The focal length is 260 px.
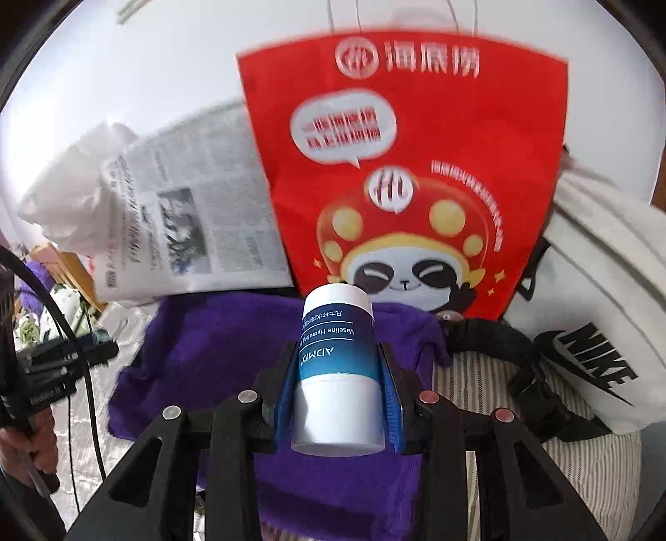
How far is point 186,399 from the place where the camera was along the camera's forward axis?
227mm

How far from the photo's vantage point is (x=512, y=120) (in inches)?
4.31

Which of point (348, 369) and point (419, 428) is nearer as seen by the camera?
point (419, 428)

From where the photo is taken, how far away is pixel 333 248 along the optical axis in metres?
0.223

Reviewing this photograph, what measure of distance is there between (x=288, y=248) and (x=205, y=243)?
100 mm

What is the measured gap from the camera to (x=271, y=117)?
150 millimetres

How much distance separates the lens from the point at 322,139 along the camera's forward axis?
15.8cm

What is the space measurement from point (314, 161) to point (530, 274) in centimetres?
21.2

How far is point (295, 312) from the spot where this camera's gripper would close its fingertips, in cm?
14.6

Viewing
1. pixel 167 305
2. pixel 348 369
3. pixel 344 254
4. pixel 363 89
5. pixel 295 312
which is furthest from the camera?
pixel 167 305

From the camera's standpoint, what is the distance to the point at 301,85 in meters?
0.130

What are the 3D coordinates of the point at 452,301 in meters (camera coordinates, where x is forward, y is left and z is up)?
(0.230, -0.110, -0.018)

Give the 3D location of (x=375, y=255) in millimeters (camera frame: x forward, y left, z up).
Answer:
(214, -31, 23)

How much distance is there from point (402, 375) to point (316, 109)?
164mm

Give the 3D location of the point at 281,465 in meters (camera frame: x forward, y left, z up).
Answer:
(0.179, 0.050, -0.160)

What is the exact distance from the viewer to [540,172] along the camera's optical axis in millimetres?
124

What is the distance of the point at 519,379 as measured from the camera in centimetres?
18.2

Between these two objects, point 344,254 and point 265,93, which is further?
point 344,254

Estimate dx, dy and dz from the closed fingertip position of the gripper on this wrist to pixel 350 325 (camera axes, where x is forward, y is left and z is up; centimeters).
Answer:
(-2.8, -0.4, 2.0)

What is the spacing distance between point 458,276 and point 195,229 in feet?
0.888

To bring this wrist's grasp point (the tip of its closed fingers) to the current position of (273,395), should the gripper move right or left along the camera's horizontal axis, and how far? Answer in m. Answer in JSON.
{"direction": "left", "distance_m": 0.022}

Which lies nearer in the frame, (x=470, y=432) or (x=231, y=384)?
(x=470, y=432)

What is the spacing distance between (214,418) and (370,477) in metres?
0.171

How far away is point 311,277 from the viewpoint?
0.837ft

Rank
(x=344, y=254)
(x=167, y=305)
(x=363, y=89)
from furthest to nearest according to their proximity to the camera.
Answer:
1. (x=167, y=305)
2. (x=344, y=254)
3. (x=363, y=89)

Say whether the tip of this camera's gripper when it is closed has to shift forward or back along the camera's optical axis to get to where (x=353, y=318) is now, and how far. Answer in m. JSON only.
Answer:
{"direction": "back", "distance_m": 0.025}

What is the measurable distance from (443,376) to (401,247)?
133 mm
